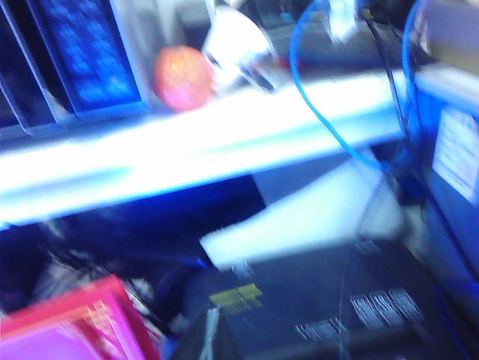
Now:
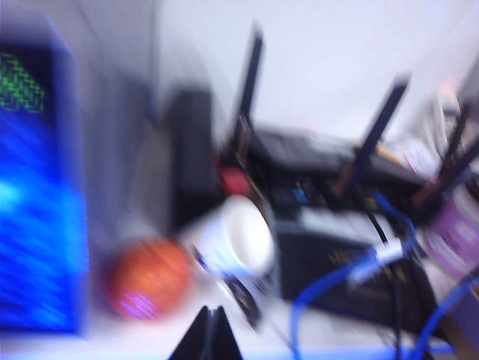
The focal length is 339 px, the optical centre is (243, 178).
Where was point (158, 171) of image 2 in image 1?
hidden
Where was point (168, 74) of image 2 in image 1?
[170, 3]
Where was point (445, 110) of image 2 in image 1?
out of view
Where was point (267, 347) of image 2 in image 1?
[283, 104]
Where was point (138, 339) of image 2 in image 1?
[187, 119]
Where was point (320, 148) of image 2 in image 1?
out of view
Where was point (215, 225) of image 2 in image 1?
[216, 28]
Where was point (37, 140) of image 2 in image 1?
out of view
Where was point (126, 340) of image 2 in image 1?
[179, 121]
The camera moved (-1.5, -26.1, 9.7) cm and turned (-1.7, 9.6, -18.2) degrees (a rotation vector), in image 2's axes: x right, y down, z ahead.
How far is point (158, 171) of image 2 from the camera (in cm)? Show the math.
Match in image 1: hidden, so can't triangulate
Depth ~ 50.4 cm
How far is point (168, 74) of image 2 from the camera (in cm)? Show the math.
Match in image 1: (170, 3)
Lens distortion: small
Corrected for the turn = (170, 3) rotated by (1.7, -9.6, 18.2) degrees = (172, -41)
Parallax in y = -41 - 74 = -115 px
Pixels from centre = -41 - 178 = -219 px
Depth = (focal length * move down - pixels from centre * move ahead) / parallax = (339 * (-26.1) - (-219) * 9.7) / (-115) = (-8847.9 - (-2124.3)) / (-115) = -6723.6 / (-115) = 58.5 cm
